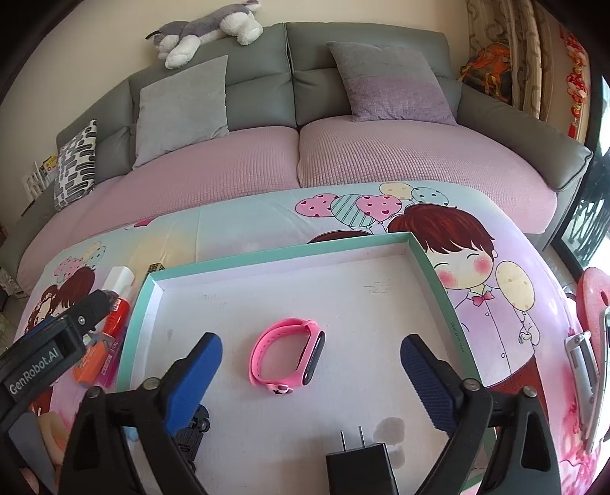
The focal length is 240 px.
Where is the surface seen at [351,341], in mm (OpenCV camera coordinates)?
(35, 60, 185)

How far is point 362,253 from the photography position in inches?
9.12

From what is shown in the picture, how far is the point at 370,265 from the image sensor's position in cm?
23.3

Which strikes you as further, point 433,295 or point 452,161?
point 452,161

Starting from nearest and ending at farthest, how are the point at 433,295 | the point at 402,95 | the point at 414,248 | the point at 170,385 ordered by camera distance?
the point at 170,385
the point at 433,295
the point at 414,248
the point at 402,95

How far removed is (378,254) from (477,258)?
0.121m

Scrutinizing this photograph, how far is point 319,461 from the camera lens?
0.406 feet

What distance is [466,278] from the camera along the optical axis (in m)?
0.203

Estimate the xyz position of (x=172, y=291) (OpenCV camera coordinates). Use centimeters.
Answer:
(-15.9, 2.6, 23.8)

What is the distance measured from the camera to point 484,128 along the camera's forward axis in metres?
0.593

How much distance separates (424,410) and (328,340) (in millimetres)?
99

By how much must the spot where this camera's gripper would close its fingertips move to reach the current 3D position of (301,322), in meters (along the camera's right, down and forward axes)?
(-0.007, 0.006, 0.054)

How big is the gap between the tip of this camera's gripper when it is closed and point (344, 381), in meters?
0.065

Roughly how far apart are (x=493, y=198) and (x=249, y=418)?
0.571m

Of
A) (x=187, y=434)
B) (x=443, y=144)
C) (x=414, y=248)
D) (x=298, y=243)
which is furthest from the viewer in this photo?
(x=443, y=144)

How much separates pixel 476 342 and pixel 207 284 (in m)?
0.272

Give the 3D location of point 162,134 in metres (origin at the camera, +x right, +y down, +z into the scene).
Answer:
(-0.524, -0.479, 0.611)

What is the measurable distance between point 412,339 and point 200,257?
0.857 ft

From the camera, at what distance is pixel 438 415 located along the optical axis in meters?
0.063

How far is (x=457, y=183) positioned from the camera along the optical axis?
0.383 meters

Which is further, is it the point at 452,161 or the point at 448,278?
the point at 452,161

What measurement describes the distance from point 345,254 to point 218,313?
139mm

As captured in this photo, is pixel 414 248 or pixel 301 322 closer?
pixel 301 322

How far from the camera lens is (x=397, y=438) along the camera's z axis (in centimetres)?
12.7

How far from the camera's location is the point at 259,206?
334 millimetres

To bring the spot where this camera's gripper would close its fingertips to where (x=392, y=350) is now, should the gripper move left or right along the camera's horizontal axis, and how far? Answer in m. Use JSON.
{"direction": "right", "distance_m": 0.067}

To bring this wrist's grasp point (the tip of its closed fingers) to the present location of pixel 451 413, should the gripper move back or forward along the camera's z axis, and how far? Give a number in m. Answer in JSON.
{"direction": "back", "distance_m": 0.073}
